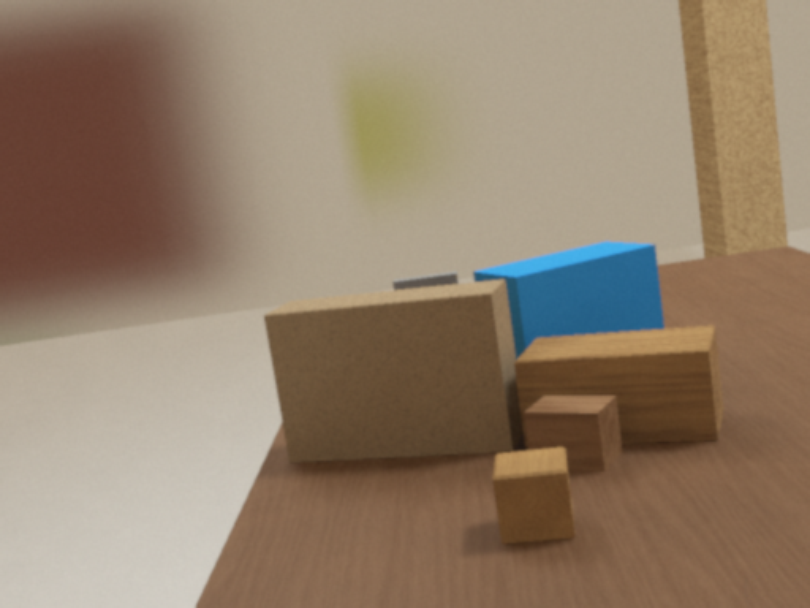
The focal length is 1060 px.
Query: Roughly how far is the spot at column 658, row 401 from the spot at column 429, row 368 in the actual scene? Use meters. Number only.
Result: 0.138
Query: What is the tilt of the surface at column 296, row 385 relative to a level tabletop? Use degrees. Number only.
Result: 90
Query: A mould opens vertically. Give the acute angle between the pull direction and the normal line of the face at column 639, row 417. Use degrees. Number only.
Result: 90
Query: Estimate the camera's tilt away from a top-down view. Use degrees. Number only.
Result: 80
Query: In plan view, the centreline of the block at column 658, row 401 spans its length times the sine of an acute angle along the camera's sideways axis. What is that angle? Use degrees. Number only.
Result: 69
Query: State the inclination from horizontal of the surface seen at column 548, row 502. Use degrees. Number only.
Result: 90
